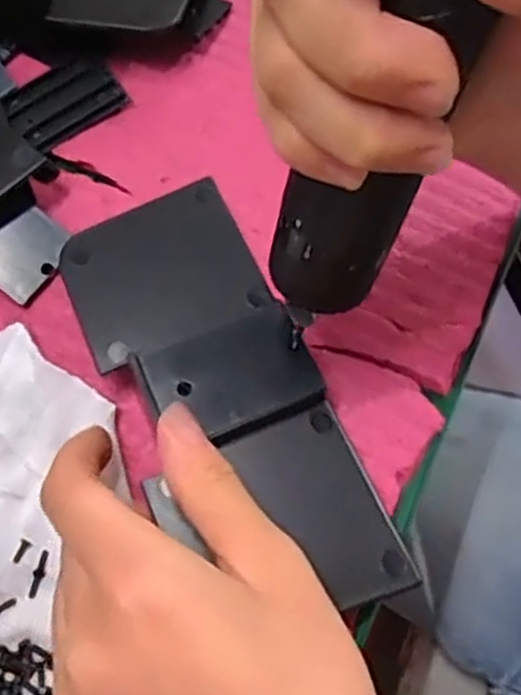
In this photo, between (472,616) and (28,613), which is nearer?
(28,613)

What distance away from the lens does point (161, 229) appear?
31.0cm

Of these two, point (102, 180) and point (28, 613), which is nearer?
point (28, 613)

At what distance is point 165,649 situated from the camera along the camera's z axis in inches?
8.27

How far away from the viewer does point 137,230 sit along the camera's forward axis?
0.31 meters

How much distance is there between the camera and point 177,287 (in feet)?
0.99

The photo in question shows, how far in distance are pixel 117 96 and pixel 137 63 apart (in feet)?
0.08

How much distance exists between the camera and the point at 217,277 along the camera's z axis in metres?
0.30

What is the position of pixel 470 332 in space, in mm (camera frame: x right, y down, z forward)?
(81, -8, 316)

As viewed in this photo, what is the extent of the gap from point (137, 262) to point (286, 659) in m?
0.15

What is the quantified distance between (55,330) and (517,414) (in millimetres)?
350

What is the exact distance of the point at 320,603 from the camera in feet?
0.77

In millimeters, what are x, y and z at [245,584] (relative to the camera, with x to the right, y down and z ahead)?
(-5, 62, 226)

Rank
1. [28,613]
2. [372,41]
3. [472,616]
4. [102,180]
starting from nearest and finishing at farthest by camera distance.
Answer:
[372,41]
[28,613]
[102,180]
[472,616]

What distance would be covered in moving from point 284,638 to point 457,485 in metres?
0.35

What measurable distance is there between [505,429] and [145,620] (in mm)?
380

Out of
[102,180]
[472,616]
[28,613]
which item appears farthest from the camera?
[472,616]

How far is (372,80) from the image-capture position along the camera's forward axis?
0.505ft

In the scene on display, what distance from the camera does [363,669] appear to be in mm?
233

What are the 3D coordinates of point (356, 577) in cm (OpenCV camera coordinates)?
(2.9, 7.0, 26.7)

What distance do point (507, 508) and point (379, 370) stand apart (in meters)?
0.25

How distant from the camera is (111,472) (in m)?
0.29

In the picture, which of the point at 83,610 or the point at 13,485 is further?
the point at 13,485
